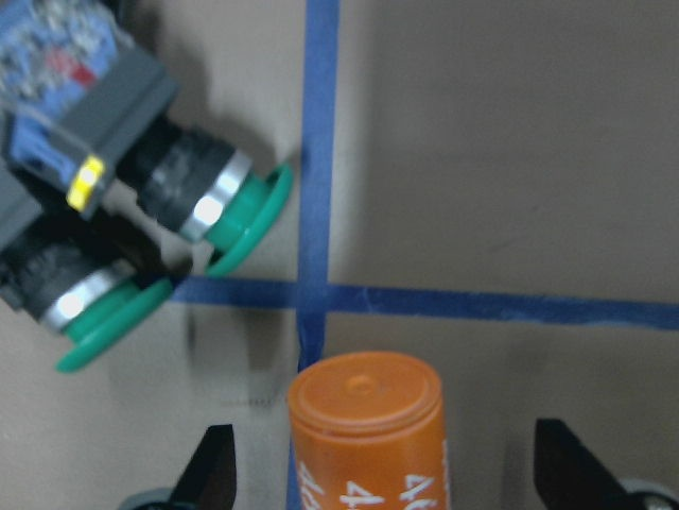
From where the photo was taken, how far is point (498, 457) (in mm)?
182

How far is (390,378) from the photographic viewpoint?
15.1 cm

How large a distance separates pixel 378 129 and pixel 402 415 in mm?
86

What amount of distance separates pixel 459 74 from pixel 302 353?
104 millimetres

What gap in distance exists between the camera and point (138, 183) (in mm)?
126

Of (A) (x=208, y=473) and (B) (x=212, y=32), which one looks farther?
(B) (x=212, y=32)

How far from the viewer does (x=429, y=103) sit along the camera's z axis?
154 millimetres

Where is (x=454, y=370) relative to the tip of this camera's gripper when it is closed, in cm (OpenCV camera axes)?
(2.7, -1.7, 1.4)

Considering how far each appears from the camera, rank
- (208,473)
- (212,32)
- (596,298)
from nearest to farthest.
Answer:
1. (208,473)
2. (212,32)
3. (596,298)

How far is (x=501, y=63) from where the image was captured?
0.152 meters

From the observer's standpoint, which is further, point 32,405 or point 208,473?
point 32,405

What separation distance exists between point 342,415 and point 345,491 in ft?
0.065

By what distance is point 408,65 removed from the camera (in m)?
0.151

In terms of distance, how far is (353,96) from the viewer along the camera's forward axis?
0.502ft

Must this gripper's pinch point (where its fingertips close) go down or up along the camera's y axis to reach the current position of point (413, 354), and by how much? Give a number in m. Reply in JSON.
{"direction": "up", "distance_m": 0.023}

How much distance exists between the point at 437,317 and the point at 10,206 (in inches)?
5.18

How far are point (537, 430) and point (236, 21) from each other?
15.0cm

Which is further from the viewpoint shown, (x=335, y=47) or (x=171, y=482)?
(x=171, y=482)

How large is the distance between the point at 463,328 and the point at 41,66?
14.2 cm

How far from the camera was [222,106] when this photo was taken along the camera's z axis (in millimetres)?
153

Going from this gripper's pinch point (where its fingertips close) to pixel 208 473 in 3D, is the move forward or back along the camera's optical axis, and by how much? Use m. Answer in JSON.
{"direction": "back", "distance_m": 0.041}

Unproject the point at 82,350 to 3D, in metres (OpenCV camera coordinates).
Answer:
(-0.071, 0.025, 0.135)

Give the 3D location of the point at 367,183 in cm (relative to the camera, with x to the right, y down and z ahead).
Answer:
(0.8, -2.4, 15.9)

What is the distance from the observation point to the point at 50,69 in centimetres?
11.2

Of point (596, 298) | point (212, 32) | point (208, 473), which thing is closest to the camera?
point (208, 473)

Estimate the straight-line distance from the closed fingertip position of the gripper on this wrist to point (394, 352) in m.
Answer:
0.027

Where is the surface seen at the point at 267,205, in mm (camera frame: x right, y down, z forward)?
(-20, -14, 129)
